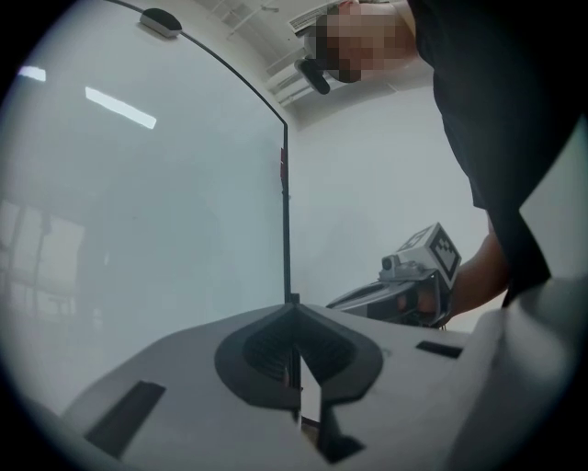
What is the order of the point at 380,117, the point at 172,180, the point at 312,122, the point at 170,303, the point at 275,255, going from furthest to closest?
1. the point at 312,122
2. the point at 380,117
3. the point at 275,255
4. the point at 172,180
5. the point at 170,303

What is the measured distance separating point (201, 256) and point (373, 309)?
21.8cm

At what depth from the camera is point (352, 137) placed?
3.042 ft

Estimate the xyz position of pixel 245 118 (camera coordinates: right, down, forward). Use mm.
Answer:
(-118, -290, 273)

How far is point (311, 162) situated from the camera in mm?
1083

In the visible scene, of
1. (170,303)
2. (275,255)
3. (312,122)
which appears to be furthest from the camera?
(312,122)

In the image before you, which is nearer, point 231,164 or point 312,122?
point 231,164

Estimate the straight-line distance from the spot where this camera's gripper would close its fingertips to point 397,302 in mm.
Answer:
108

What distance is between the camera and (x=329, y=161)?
996mm

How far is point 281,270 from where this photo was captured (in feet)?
0.953

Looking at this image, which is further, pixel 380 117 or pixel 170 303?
pixel 380 117

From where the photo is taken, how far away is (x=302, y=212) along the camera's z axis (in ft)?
3.333

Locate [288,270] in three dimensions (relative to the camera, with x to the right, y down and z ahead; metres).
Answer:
(-0.010, 0.079, 0.300)

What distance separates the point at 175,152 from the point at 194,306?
0.213m

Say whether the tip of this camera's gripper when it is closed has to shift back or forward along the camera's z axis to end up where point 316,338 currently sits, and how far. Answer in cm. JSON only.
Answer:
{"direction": "back", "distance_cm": 3.3}

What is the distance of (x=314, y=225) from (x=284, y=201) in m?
0.614

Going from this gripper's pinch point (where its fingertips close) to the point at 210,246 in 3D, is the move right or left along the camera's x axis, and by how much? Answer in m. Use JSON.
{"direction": "left", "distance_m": 0.125}

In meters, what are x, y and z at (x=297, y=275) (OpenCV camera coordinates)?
(0.023, 0.249, 0.838)

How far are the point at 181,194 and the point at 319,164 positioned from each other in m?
1.089

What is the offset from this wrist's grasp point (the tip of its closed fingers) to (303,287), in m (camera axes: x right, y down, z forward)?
(0.058, 0.283, 0.751)

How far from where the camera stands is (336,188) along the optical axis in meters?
0.911

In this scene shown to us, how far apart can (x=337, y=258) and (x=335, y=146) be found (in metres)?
0.888

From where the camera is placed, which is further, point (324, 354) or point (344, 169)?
point (344, 169)

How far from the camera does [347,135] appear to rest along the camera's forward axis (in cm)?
95.6

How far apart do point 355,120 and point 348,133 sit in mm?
170

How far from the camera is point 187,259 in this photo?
0.492ft

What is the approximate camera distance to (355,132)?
3.029 feet
